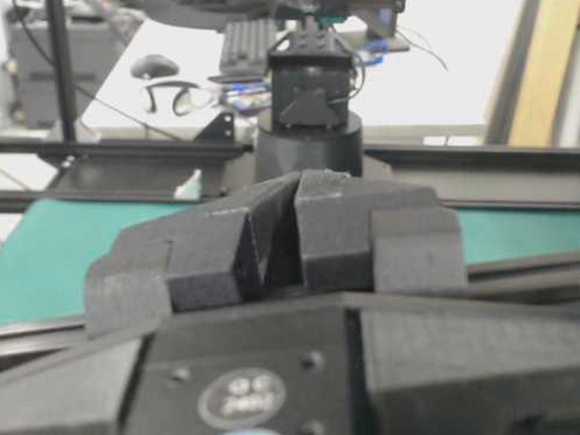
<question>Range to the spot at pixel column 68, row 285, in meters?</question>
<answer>Around 0.630 m</answer>
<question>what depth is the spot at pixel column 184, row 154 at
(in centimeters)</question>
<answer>Around 89.2 cm</answer>
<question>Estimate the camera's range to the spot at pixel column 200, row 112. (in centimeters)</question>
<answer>Around 103.9 cm</answer>
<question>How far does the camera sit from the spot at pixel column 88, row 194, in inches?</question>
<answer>Around 30.2 in</answer>
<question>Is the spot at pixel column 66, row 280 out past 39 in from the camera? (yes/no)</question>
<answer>No</answer>
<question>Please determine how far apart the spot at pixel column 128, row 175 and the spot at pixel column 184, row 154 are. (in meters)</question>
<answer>Around 0.087 m</answer>
